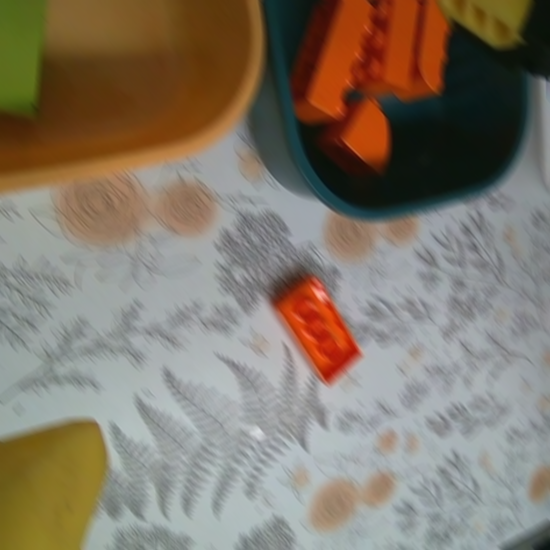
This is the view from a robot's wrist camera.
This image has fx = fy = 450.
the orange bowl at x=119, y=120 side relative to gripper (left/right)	Left.
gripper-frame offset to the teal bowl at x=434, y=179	Right by 6.6 cm; up by 0.2 cm; forward by 20.1 cm.
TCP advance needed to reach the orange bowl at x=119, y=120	15.2 cm.
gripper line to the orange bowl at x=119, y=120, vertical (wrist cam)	Up by 4.3 cm.
